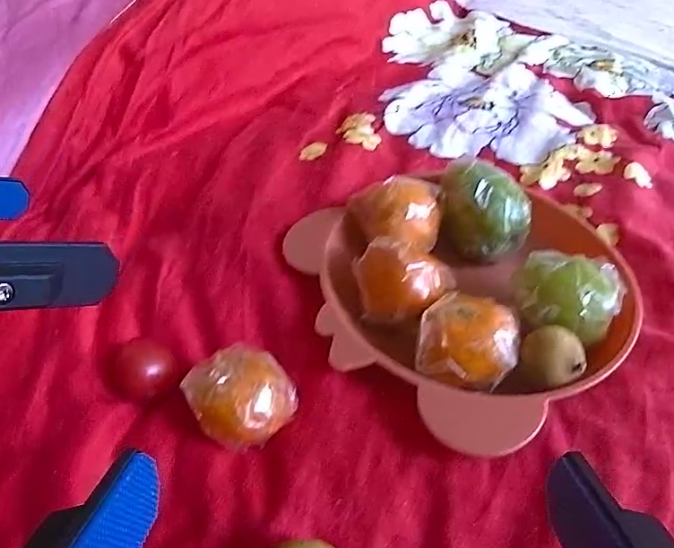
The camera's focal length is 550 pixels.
### How much distance separates the camera from the pink bowl near (600, 368)?
A) 4 inches
B) 8 inches
B)

### I'd like the distance from the camera to the spot at pixel (274, 19).
A) 16 inches
B) 8 inches
C) 6 inches
D) 11 inches
A)

### Give me the range from the camera to the wrapped orange near (239, 395).
A) 8 inches
B) 25 inches
C) 14 inches
D) 45 inches
A)

### Of the spot at pixel (290, 20) and the red tomato near (145, 369), which sits deeper in the scene?
A) the spot at pixel (290, 20)
B) the red tomato near (145, 369)
A)

### How far back from the lens is the spot at pixel (4, 331)?
A) 21 inches
B) 9 inches
B)

### Between the spot at pixel (384, 89) and the spot at pixel (262, 378), which is at greater depth?
A) the spot at pixel (262, 378)
B) the spot at pixel (384, 89)
B)

### Any idea how far the spot at pixel (37, 35) is from the wrapped orange near (239, 395)?
A) 14 inches
B) 7 inches
A)

### Estimate how far from the lens the spot at pixel (662, 538) is.
A) 4 inches
B) 3 inches
B)

